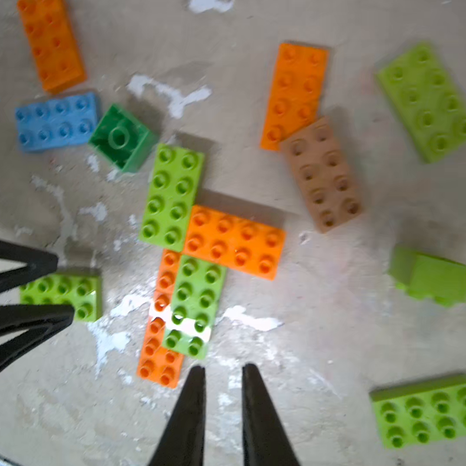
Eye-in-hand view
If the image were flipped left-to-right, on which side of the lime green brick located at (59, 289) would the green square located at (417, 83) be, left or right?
left

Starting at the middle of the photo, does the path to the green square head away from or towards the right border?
towards

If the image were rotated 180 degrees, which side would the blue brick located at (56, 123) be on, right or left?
right

